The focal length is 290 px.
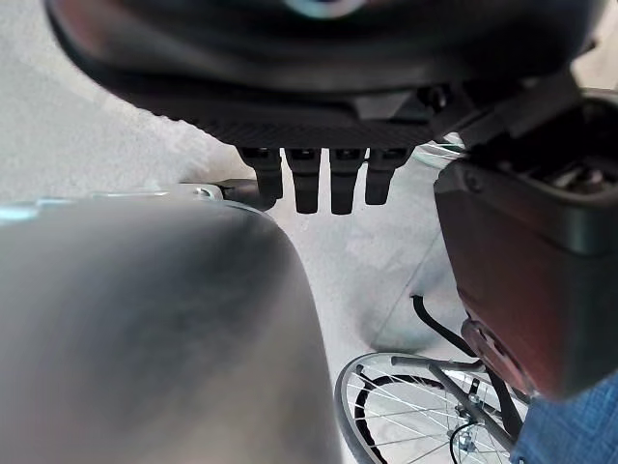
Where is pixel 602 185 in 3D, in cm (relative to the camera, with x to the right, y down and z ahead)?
(4.1, -0.8, 4.4)

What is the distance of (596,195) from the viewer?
0.142ft

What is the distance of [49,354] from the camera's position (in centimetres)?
8.4

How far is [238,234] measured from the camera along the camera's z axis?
6.01 inches

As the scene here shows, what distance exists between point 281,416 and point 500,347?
7.0cm

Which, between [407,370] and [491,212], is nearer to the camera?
[491,212]

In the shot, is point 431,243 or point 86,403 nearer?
point 86,403

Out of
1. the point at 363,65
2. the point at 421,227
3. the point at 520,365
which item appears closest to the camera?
the point at 363,65

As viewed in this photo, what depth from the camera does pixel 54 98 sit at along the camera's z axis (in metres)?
0.550

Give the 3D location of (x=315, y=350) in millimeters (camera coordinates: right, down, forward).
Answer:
(-4, 52, 139)

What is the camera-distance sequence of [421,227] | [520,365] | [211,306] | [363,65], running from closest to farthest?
[363,65] → [520,365] → [211,306] → [421,227]

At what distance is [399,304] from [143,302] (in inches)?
27.54

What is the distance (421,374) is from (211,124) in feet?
2.577

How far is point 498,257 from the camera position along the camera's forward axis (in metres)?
0.062

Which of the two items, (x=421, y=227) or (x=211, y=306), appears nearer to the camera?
(x=211, y=306)

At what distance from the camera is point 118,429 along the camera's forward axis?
8.3 centimetres

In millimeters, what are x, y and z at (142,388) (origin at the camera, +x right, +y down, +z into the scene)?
(-52, 42, 83)

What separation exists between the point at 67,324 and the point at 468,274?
11.9 centimetres

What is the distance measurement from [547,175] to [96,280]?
0.128m

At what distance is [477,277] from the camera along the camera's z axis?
74 mm

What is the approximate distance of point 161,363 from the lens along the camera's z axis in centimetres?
8.8

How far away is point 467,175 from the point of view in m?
0.061

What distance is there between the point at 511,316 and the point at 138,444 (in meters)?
0.105
